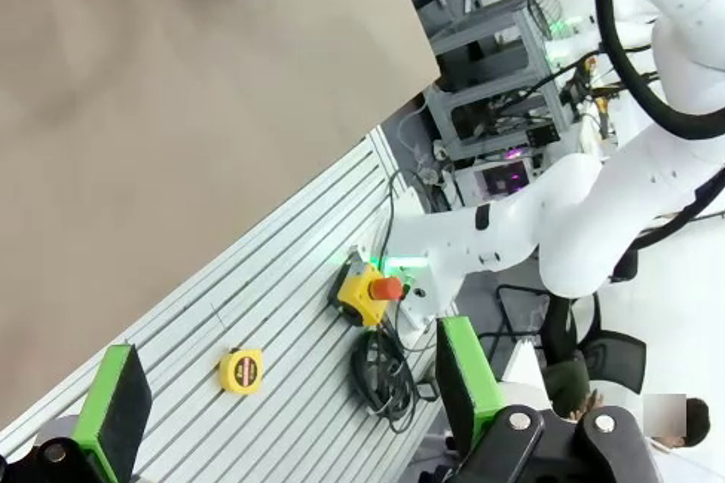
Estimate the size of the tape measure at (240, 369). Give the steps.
Actual span ≈ 5.9 cm
Opposite edges: (240, 349), (240, 394)
Span in pixels = 394 − 349 = 45 px
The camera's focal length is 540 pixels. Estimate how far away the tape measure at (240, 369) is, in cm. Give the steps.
Depth = focal length × actual span / span in pixels = 540 × 5.9 / 45 = 70.8 cm
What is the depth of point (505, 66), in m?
2.703
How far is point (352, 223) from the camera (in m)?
0.923
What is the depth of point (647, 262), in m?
3.285
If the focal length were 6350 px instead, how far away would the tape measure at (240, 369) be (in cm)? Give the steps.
Depth = focal length × actual span / span in pixels = 6350 × 5.9 / 45 = 832.6 cm
